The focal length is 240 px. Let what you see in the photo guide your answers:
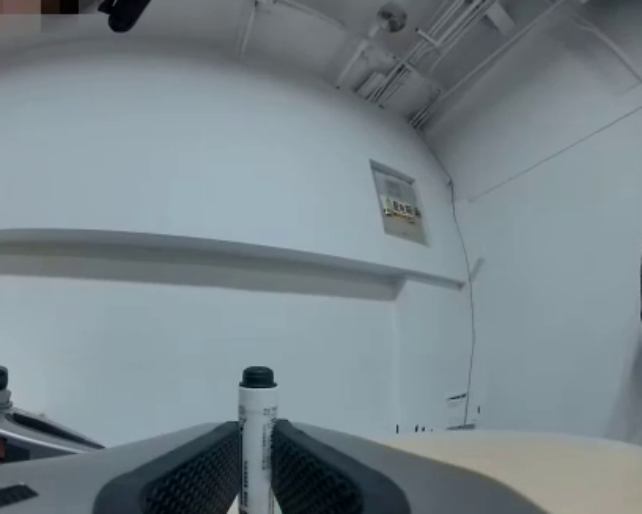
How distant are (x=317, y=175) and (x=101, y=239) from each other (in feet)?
3.497

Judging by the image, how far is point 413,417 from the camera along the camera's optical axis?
3.886ft

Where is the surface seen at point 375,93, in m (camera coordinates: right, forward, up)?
(0.506, 1.925, 1.376)

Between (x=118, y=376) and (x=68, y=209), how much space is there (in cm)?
70.3

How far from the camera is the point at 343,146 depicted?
1.487m

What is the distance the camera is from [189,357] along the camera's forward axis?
2.569ft

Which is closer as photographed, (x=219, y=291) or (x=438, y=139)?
(x=219, y=291)

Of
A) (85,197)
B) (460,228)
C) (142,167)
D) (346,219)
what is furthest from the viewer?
(460,228)

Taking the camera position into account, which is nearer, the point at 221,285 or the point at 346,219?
the point at 221,285

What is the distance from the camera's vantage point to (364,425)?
1088 mm

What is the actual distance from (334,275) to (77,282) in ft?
3.993

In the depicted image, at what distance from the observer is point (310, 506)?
0.057 metres

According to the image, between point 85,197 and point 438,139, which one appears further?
point 438,139

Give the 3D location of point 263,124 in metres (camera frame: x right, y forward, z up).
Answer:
(-0.278, 1.228, 0.730)

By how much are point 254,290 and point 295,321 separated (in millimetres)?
243

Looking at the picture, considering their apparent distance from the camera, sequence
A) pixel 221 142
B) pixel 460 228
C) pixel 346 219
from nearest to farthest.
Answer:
pixel 221 142, pixel 346 219, pixel 460 228

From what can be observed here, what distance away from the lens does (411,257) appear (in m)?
1.433

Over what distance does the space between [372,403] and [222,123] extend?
5.458ft

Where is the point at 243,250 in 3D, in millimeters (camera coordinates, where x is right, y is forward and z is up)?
(-326, 978, 33)

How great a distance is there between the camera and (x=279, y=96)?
139.6cm

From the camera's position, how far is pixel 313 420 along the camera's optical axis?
0.961 m

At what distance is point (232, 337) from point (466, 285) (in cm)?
166.5

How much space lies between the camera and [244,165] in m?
1.064
